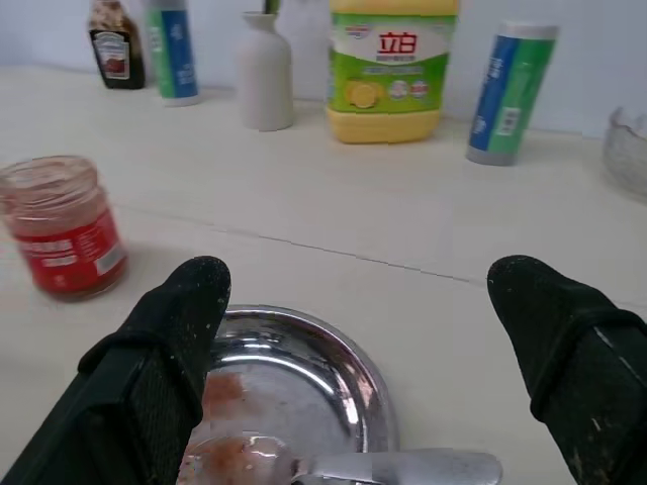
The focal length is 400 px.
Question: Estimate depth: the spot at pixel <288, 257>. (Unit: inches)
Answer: 12.4

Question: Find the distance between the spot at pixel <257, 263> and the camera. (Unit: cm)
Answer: 30.7

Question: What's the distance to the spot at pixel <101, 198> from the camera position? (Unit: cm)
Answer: 25.8

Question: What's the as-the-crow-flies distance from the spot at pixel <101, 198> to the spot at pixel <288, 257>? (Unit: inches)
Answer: 5.4

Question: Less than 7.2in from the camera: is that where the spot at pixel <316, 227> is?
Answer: No.

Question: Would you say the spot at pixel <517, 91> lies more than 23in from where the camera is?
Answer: No.

